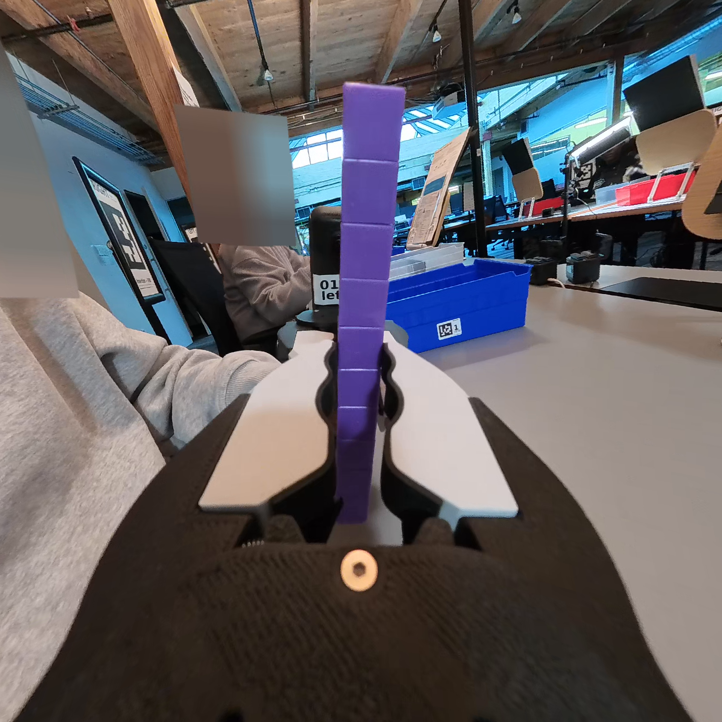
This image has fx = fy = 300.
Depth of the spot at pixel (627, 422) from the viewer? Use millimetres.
276
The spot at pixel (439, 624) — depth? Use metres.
0.045
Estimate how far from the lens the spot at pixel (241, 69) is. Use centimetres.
420.3
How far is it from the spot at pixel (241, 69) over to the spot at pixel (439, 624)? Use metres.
6.068
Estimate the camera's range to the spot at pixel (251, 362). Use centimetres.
36.0
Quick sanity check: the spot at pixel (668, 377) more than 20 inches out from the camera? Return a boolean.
False
